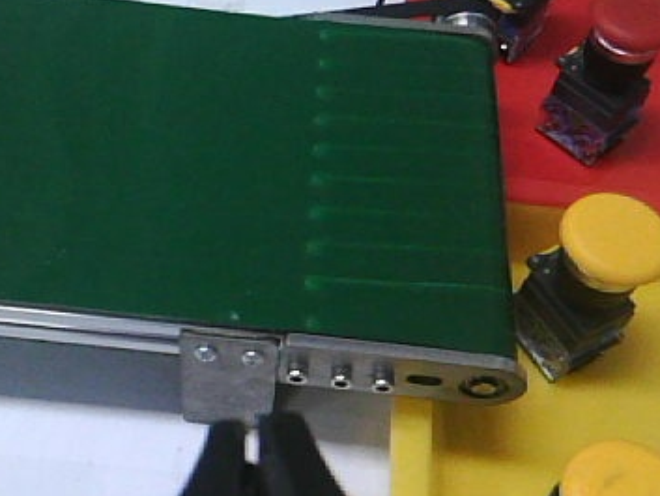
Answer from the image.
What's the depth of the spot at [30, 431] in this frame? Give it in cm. 34.3 centimeters or so.
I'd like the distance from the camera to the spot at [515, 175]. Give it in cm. The spot at [515, 175] sits about 43.6 centimeters away.
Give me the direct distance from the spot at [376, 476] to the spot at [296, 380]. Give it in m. Looks like 0.067 meters.
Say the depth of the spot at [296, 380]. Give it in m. Close to 0.306 meters.
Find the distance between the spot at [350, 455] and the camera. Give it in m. It's about 0.354 meters away.
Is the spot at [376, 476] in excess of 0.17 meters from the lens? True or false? True.
